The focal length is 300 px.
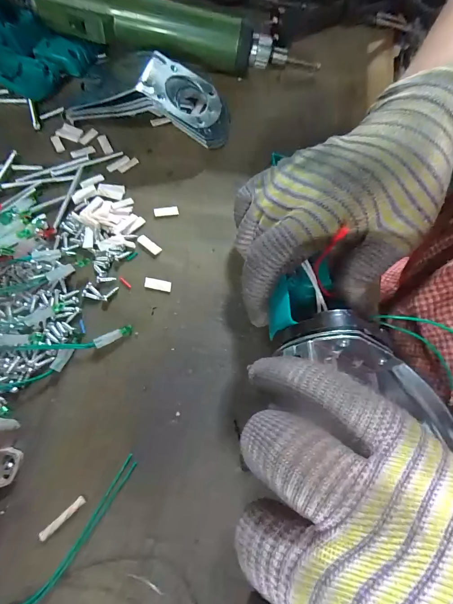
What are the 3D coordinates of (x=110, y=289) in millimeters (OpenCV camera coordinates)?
(-85, -9, 222)

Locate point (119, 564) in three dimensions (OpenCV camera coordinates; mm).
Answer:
(-59, 145, 167)

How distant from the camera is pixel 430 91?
163mm

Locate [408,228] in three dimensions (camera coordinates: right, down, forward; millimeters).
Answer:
(96, -38, 159)

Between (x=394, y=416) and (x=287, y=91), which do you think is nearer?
(x=394, y=416)

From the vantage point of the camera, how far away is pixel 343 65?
1.007 ft

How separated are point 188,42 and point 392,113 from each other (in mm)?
214

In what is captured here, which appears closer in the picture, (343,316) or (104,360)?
(343,316)

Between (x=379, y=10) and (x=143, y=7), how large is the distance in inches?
9.45

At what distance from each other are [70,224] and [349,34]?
34.8cm

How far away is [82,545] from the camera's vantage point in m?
0.170

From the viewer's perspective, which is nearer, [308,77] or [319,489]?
[319,489]

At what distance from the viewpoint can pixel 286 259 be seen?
152 millimetres

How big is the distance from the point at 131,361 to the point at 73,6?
29.4 centimetres

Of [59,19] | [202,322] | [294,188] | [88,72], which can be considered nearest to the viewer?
[294,188]

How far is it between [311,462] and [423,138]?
0.166 metres

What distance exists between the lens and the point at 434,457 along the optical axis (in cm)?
8.9

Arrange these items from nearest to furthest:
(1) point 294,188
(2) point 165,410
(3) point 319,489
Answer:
(3) point 319,489, (1) point 294,188, (2) point 165,410

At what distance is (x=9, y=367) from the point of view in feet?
0.641

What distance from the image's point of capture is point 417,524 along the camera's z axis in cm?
7.5

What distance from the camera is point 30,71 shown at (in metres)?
0.275

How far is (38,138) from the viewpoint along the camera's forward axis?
27.0 cm
